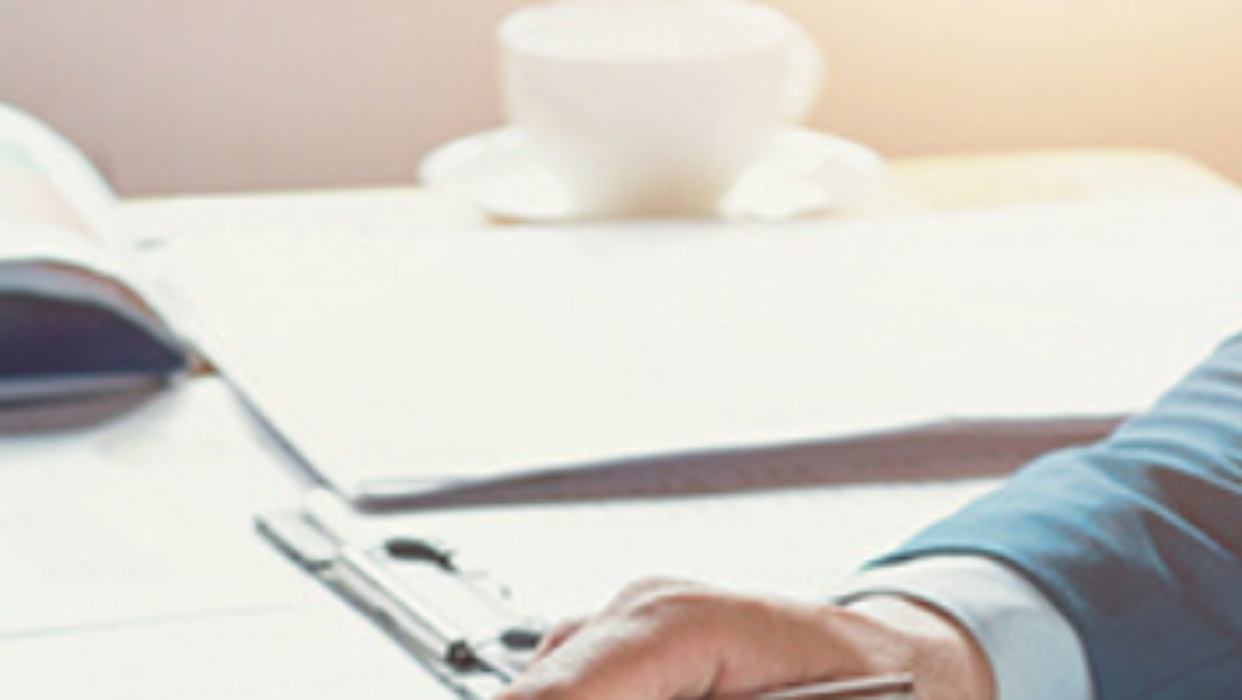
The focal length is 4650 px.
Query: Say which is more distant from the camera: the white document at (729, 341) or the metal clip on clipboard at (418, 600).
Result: the white document
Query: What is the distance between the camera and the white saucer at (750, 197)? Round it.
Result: around 156 cm
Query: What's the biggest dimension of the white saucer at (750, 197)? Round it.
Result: around 16 cm
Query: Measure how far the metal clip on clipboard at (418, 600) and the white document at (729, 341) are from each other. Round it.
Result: around 25 cm
